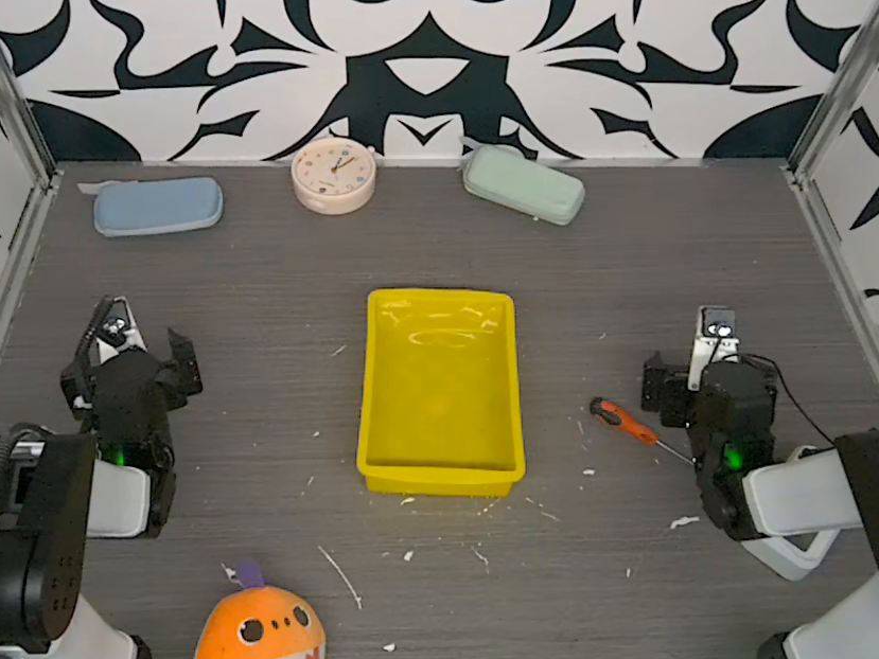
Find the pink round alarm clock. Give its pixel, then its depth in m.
(333, 178), 1.183 m
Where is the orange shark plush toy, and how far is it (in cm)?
(259, 653), 72.0 cm
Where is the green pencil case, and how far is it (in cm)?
(503, 175), 119.5 cm
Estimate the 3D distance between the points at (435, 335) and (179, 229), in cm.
40.1
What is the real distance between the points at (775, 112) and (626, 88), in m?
0.237
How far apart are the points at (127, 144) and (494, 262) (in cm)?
59.7
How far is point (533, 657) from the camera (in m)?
0.803
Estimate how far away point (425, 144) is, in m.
1.259
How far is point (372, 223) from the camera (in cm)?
117.7
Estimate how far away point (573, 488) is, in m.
0.910
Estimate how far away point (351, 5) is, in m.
1.073
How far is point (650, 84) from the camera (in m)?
1.179
